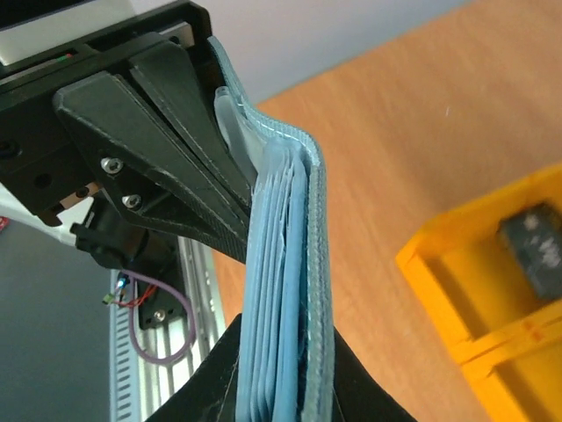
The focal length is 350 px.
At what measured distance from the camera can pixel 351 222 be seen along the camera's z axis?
0.453 metres

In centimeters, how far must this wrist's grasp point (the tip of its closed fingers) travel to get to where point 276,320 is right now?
3.6

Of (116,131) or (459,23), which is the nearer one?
(116,131)

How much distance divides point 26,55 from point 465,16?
0.669 meters

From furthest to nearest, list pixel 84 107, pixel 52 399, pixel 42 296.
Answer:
pixel 42 296
pixel 52 399
pixel 84 107

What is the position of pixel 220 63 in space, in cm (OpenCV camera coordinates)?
(-2.2, -5.4, 12.9)

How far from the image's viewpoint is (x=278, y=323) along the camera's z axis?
0.204ft

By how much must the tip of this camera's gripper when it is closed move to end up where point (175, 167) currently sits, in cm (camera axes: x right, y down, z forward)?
(-3.2, -4.6, 0.9)

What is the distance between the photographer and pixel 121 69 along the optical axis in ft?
0.378

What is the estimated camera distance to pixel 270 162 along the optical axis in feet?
0.274

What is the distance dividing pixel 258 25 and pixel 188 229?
568mm

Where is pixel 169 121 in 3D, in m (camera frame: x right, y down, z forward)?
(-0.035, -0.028, 0.110)

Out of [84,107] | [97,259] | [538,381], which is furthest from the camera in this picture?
[97,259]

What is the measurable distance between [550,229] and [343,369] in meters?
0.377

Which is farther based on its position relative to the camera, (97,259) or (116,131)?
(97,259)

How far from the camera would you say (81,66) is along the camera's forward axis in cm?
11.1

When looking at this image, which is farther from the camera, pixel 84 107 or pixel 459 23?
pixel 459 23

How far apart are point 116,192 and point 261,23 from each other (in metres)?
0.557

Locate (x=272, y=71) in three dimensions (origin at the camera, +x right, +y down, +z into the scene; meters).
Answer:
(-0.011, -0.267, 0.673)

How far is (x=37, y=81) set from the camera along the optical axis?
10.7cm

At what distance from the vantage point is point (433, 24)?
1.942 feet

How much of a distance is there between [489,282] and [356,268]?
14.1 cm

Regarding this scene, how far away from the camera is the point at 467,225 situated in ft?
1.159

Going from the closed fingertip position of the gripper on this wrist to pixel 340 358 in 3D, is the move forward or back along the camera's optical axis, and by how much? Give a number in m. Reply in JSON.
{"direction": "back", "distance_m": 0.030}

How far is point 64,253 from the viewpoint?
23.60 inches

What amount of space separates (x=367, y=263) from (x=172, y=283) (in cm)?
26.7

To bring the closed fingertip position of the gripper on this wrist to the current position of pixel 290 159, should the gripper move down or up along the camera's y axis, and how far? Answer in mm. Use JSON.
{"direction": "up", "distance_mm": 45}
